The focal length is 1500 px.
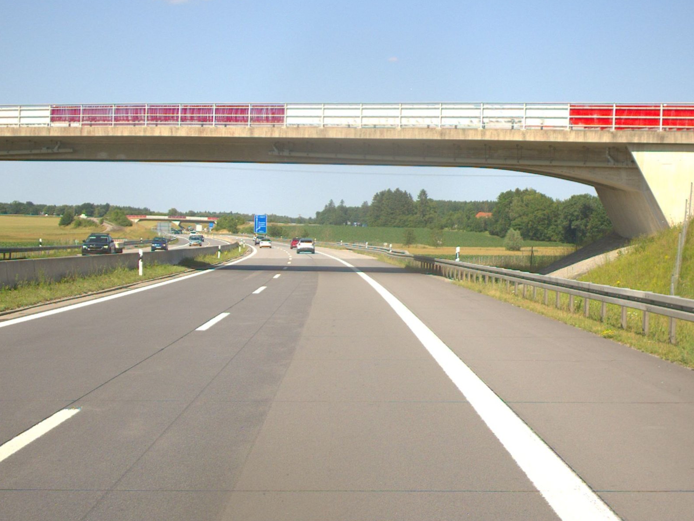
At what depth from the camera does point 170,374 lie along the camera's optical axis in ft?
55.6

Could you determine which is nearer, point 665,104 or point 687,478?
point 687,478

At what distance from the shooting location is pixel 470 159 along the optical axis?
64376 mm

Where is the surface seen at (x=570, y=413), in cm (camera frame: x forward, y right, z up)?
(1333, 198, -134)

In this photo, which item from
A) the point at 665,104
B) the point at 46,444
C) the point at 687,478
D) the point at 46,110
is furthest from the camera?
the point at 46,110

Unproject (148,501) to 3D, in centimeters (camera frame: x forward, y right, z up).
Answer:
(878, -116, -139)

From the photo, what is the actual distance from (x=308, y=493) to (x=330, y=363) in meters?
9.50

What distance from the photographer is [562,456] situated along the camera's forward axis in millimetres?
10578

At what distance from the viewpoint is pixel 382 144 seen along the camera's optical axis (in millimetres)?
67343

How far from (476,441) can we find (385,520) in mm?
3429

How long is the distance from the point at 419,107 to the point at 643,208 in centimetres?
1051

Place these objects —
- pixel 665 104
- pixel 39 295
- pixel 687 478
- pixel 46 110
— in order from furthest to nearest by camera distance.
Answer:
pixel 46 110 → pixel 665 104 → pixel 39 295 → pixel 687 478

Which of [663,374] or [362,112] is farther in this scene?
[362,112]

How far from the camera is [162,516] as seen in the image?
26.9 feet

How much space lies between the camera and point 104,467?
33.1ft

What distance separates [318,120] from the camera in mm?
67090

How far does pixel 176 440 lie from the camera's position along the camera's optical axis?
11371 mm

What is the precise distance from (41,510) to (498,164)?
204 ft

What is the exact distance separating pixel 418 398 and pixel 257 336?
362 inches

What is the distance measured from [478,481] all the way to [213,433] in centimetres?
295

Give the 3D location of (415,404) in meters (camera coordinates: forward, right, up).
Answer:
(14.01, 0.63, -1.33)

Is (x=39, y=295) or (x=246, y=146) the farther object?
(x=246, y=146)

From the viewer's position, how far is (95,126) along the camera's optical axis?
73269mm
